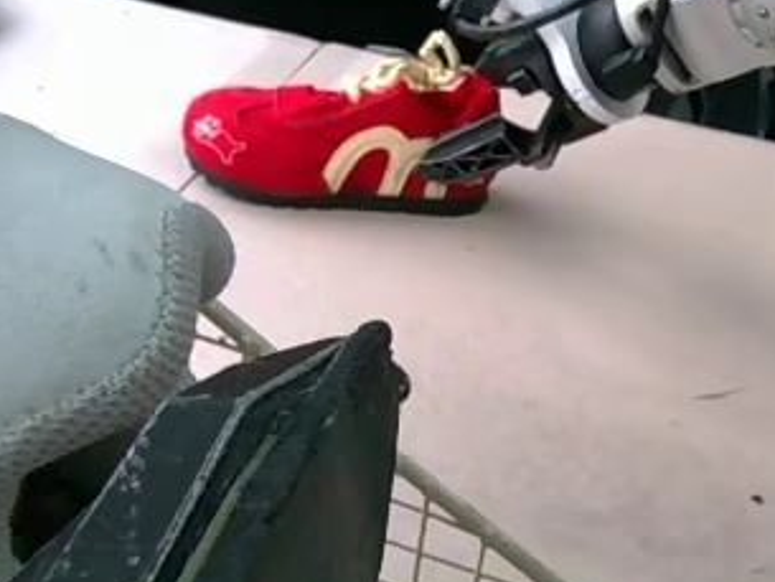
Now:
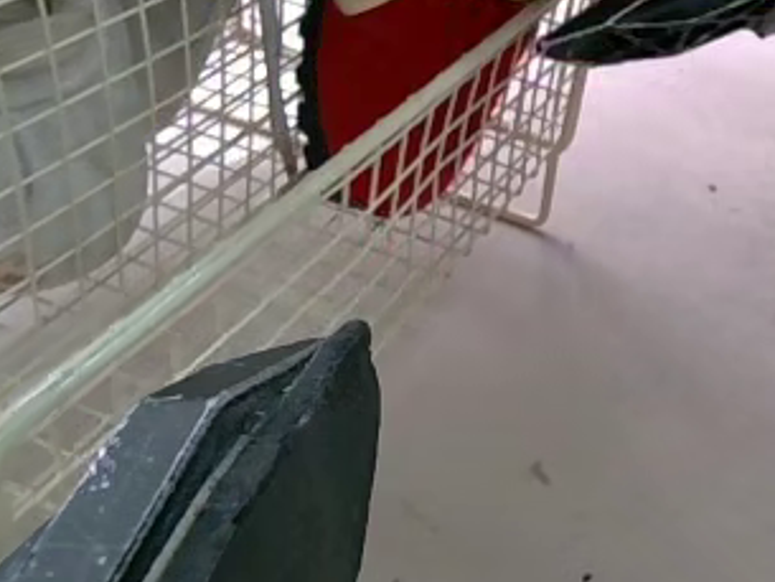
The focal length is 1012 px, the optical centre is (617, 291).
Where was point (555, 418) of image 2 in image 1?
out of view
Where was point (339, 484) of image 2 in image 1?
on the gripper
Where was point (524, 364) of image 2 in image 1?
out of view
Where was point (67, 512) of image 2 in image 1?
on the gripper
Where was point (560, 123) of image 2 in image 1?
hidden
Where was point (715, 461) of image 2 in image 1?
out of view
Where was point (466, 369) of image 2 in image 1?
out of view
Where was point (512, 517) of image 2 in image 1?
out of view
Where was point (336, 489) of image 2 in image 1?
on the gripper
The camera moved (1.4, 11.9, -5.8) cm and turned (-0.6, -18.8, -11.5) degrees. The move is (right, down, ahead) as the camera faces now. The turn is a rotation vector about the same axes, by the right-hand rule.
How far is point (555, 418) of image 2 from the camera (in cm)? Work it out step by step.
Match in image 1: out of view, so can't triangulate
Estimated depth ~ 29.6 cm
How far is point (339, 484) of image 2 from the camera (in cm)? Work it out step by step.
Match in image 1: it moves with the camera, so can't triangulate
Estimated depth ~ 8.6 cm
